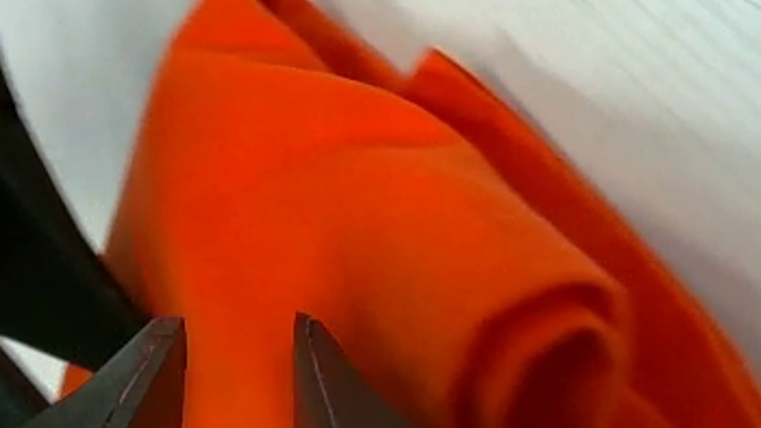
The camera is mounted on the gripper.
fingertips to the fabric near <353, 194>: 0.034 metres.
